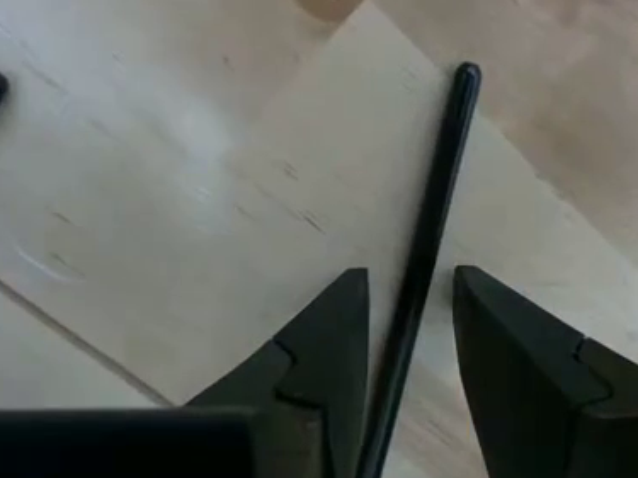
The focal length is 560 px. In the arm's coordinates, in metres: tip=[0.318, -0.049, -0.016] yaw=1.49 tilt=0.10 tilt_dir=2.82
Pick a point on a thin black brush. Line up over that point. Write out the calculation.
Thin black brush: at (443, 172)
Where the gripper would land: (422, 296)
Error right in the picture ≈ 0.003 m
Error up in the picture ≈ 0.025 m
Picture right, in the arm's axes = (cos(yaw), sin(yaw)) = (cos(1.49), sin(1.49)) = (0.081, 0.997)
Picture up, in the arm's axes = (-sin(yaw), cos(yaw)) = (-0.997, 0.081)
Move = error right × picture right + error up × picture up = 0.003 × (0.081, 0.997) + 0.025 × (-0.997, 0.081) = (-0.025, 0.005) m
Target = tip + move = (0.318, -0.049) + (-0.025, 0.005) = (0.293, -0.044) m
Distance to move = √((-0.025)² + 0.005²) = 0.025 m
Lined up before moving (within 0.02 m)? 0.025 ≥ 0.02, so no
